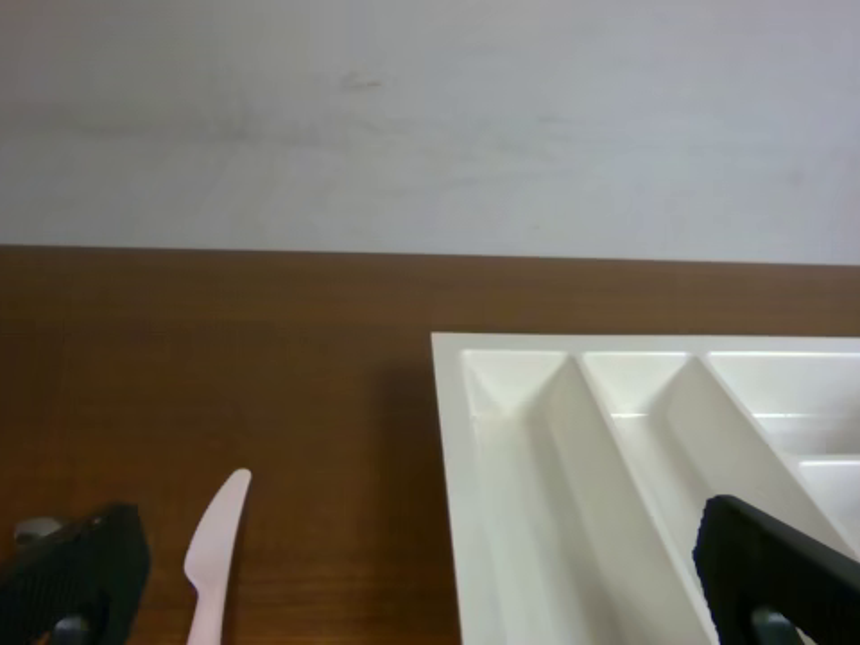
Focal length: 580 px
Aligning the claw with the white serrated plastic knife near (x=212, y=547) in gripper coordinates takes 10.6 centimetres left and 15.5 centimetres down.
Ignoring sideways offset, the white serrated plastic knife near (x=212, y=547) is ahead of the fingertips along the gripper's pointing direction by 13.9 centimetres.
